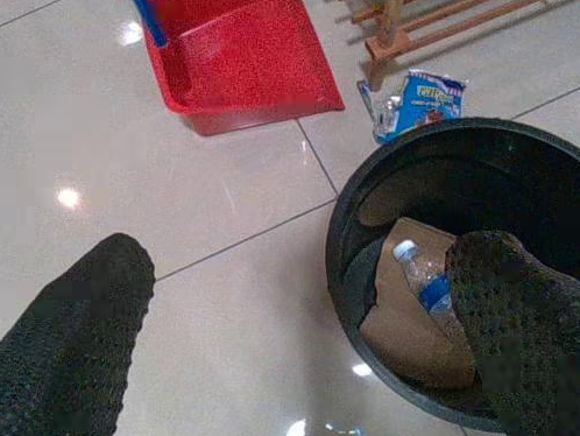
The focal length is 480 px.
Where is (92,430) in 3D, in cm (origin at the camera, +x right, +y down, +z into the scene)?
(-3.0, 3.2, 6.9)

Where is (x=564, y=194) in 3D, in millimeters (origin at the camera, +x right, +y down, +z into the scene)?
(254, -22, 451)

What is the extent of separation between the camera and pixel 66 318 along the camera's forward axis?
0.07 meters

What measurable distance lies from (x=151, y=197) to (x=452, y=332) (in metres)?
0.47

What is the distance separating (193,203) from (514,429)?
2.169 ft

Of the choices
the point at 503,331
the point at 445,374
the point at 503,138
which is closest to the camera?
the point at 503,331

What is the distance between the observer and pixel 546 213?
48.2 centimetres

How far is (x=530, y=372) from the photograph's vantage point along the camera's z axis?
0.249 feet

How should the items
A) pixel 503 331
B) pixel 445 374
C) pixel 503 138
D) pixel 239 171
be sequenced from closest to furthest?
1. pixel 503 331
2. pixel 503 138
3. pixel 445 374
4. pixel 239 171

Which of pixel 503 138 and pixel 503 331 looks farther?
pixel 503 138

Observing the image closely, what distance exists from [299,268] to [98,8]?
591 millimetres

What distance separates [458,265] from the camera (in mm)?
102

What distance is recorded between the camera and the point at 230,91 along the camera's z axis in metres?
0.75

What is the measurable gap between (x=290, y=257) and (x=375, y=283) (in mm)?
126

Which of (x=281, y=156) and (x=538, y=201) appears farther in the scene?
(x=281, y=156)

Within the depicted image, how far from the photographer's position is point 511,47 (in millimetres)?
747

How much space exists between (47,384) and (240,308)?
616 mm

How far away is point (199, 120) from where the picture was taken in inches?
26.70

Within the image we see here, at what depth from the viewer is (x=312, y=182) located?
0.71 meters

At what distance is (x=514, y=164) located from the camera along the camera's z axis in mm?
468

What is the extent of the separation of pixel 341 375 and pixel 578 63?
58.3 centimetres

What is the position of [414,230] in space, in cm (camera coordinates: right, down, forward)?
(16.3, 1.6, 63.4)

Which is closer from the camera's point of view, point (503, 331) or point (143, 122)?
point (503, 331)
